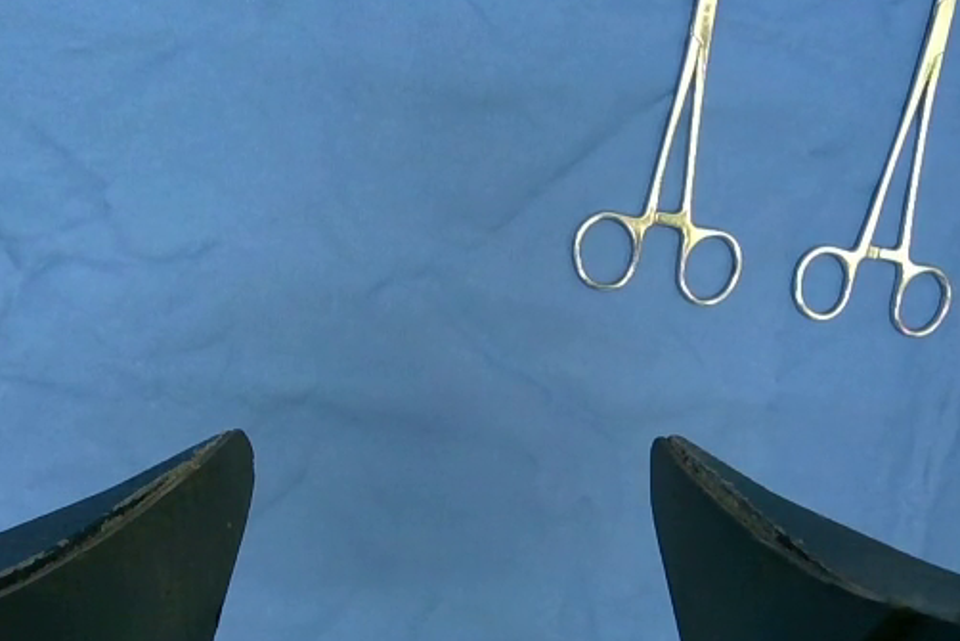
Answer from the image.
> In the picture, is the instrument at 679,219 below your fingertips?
No.
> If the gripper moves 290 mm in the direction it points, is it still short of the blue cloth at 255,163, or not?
no
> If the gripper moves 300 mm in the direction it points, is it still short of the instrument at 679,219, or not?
no
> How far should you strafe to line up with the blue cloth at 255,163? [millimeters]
Something like 78 mm to the left.
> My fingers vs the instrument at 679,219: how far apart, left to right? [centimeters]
My estimate is 8.4 cm to the right.
